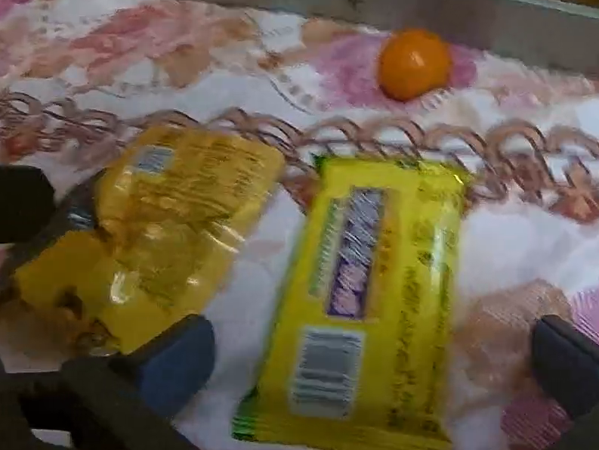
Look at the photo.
The small orange fruit has a width of 3.2 cm.
Going straight from the metal tray near [537, 29] to the small orange fruit near [415, 60] covers 6.3 cm.
In camera coordinates, the metal tray has a depth of 24.8 cm.
